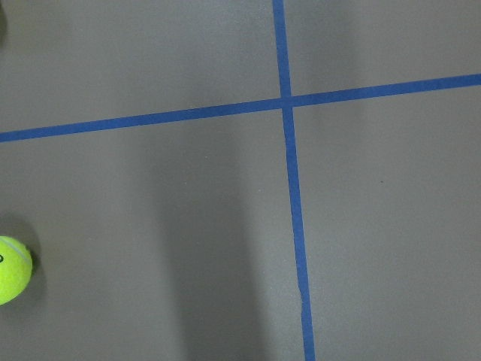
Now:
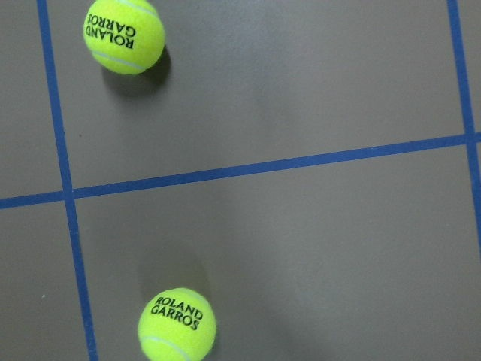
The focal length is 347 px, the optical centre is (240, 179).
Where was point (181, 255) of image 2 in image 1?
[15, 208]
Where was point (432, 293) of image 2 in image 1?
[246, 257]
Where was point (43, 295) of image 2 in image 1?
out of view
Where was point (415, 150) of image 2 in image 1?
[231, 113]
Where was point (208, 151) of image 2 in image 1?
[38, 110]
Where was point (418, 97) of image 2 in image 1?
[236, 59]
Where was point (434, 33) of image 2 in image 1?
out of view
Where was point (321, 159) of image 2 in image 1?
[141, 120]
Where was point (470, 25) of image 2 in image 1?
out of view
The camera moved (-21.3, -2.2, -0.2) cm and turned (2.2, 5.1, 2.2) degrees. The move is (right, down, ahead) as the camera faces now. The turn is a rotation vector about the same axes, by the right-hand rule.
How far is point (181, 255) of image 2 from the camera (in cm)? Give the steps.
Match in image 1: (15, 208)
Lens distortion: small
Without the rotation = (15, 208) rotated by (-2.2, -5.1, -2.2) degrees = (-31, 234)
Shift in x = -31 − 181 = -212 px
Pixels from centre = -31 − 240 = -271 px
Depth = (focal length × move right − pixels from centre × move ahead) ÷ shift = (347 × (-21.3) − (-271) × (-0.2)) ÷ (-212) = (-7391.1 − 54.2) ÷ (-212) = -7445.3 ÷ (-212) = 35.1 cm
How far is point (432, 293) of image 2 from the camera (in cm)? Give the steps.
Match in image 1: (246, 257)
Lens distortion: small
Without the rotation = (246, 257) rotated by (-2.2, -5.1, -2.2) degrees = (218, 272)
Shift in x = 218 − 432 = -214 px
Pixels from centre = 218 − 240 = -22 px
Depth = (focal length × move right − pixels from centre × move ahead) ÷ shift = (347 × (-21.3) − (-22) × (-0.2)) ÷ (-214) = (-7391.1 − 4.4) ÷ (-214) = -7395.5 ÷ (-214) = 34.6 cm
